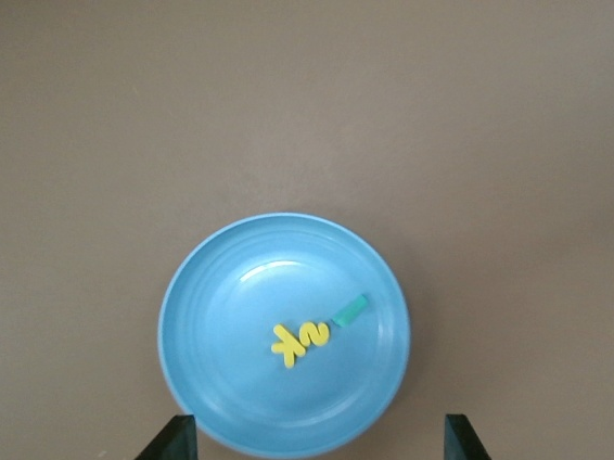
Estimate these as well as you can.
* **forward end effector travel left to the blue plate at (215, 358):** 17.9 cm.
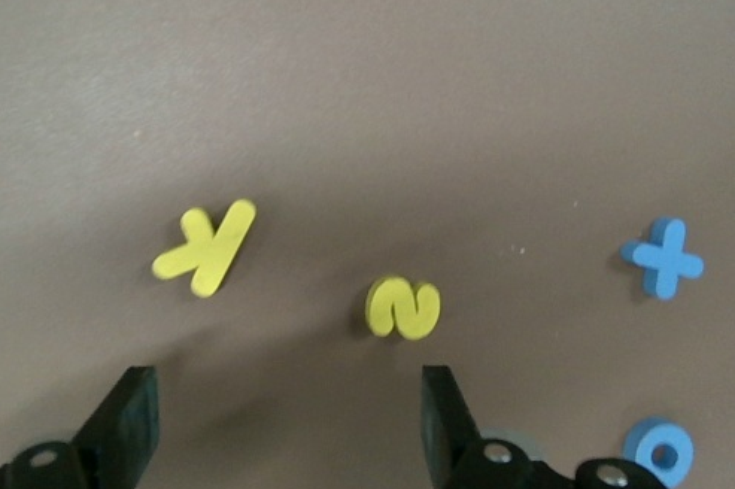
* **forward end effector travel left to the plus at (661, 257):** 5.2 cm.
